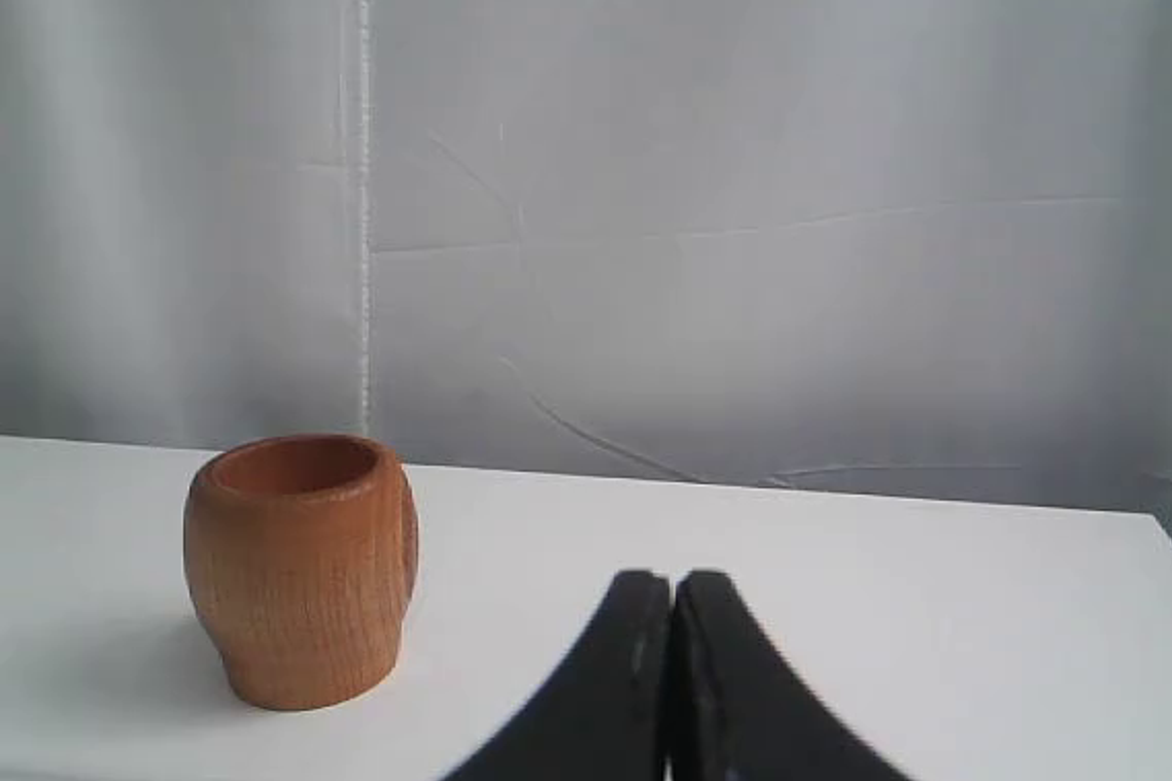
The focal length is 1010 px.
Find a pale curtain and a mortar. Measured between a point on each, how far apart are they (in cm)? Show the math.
Pale curtain: pixel (781, 207), depth ≈ 76.8 cm
Mortar: pixel (303, 567), depth ≈ 44.9 cm
Offset in the image plane ≈ 33.4 cm
Depth offset = 76.8 - 44.9 = 31.9 cm
Total distance = sqrt(offset in the image plane^2 + depth offset^2) = sqrt(33.4^2 + 31.9^2) = 46.2 cm
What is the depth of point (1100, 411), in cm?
79.1
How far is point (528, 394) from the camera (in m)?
0.848
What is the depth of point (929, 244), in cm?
76.5
